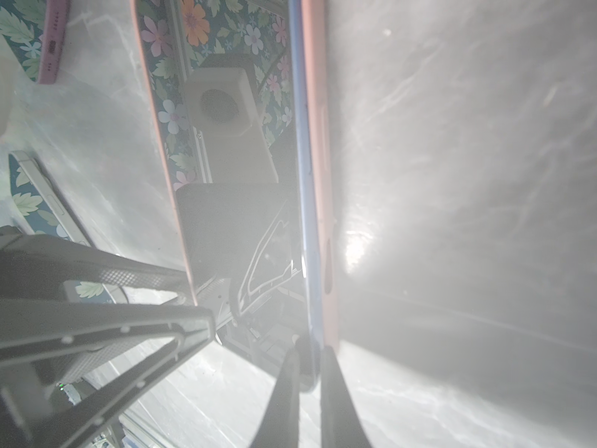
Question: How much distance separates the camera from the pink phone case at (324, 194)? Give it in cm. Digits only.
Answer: 8.1

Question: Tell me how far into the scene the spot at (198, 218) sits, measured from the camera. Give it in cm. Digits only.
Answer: 10.9

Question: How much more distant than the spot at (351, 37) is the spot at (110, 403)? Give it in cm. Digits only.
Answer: 2.5

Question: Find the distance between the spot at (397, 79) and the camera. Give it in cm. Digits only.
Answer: 6.7

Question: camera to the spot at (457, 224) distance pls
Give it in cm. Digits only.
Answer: 7.1

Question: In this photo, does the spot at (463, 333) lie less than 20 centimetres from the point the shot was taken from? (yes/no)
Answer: yes

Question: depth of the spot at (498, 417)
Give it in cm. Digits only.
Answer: 8.3

